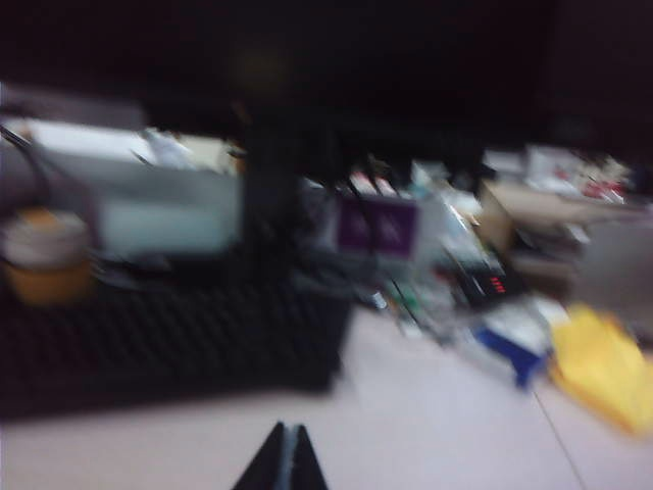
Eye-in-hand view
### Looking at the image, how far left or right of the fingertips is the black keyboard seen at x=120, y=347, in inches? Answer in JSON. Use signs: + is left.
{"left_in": 8.0}

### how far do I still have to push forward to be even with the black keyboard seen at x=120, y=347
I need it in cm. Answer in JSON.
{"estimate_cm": 28.5}

